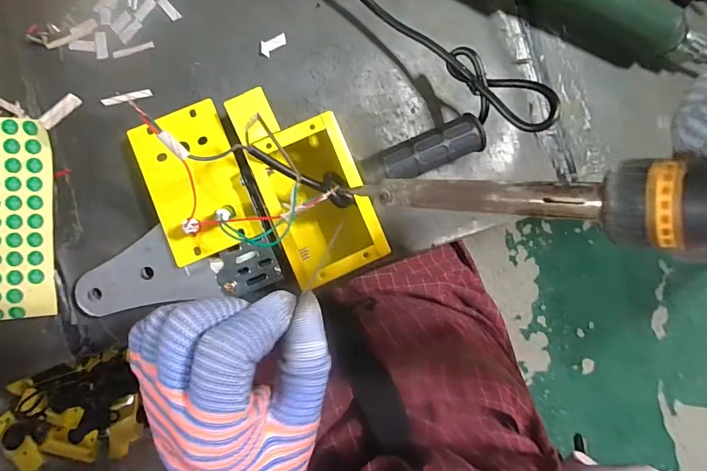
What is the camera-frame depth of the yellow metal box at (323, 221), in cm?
27.3
